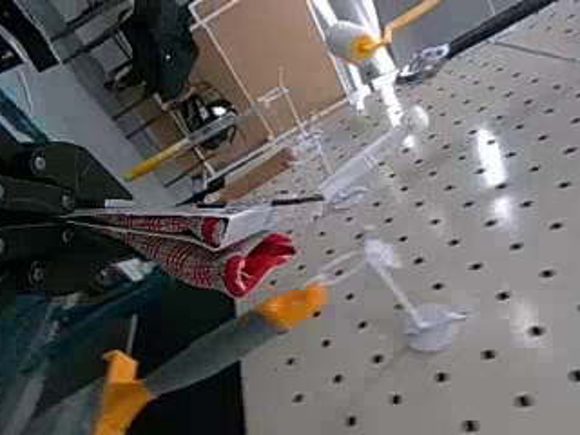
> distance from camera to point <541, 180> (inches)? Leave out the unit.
11.6
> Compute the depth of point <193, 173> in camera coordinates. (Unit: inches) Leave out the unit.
131.3
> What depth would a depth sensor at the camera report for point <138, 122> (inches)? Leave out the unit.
133.1
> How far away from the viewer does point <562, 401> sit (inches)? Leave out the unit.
7.5
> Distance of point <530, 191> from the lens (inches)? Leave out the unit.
11.5
